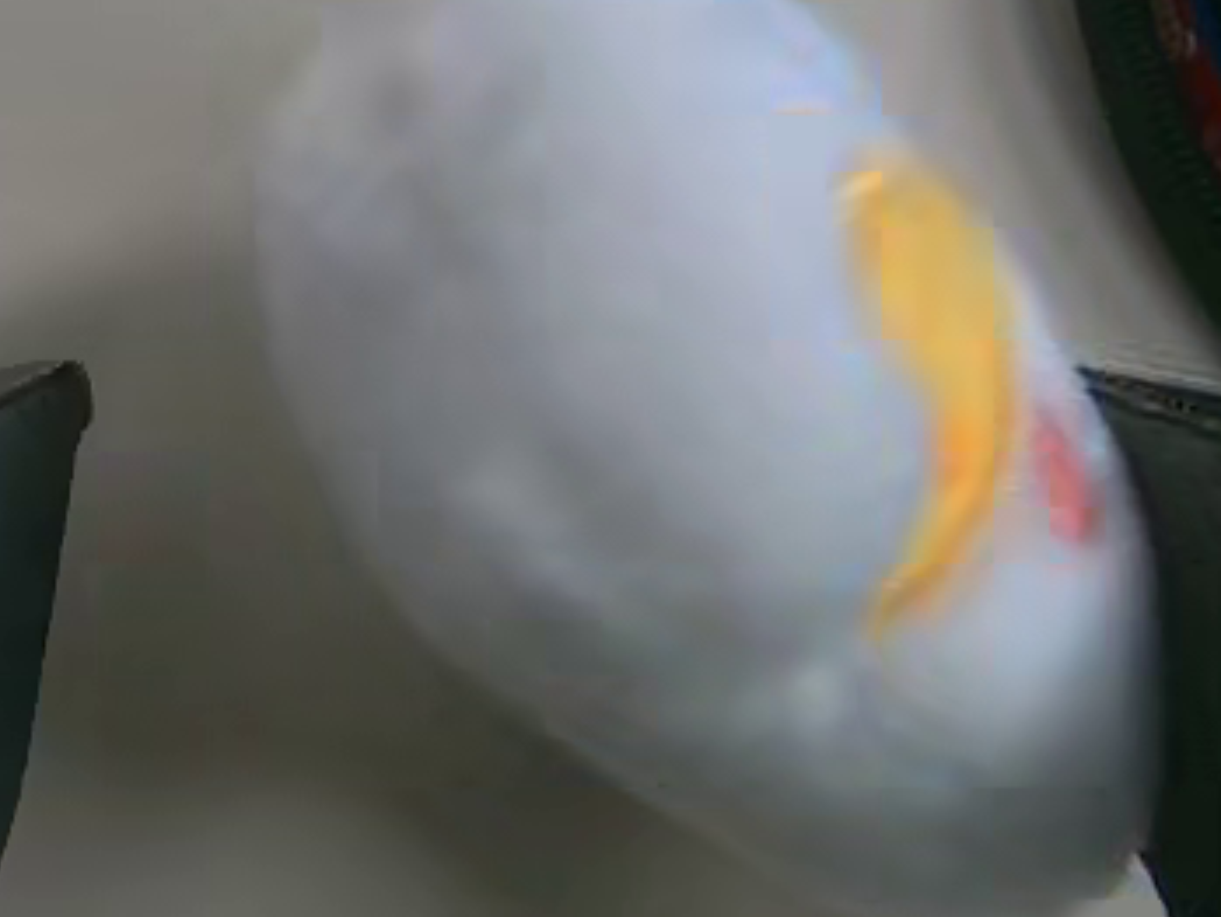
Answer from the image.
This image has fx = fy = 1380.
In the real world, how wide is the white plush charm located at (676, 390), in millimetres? 41 mm.
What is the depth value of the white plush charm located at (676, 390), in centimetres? 6.8 cm.
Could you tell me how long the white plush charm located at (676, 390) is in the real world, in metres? 0.067 m.
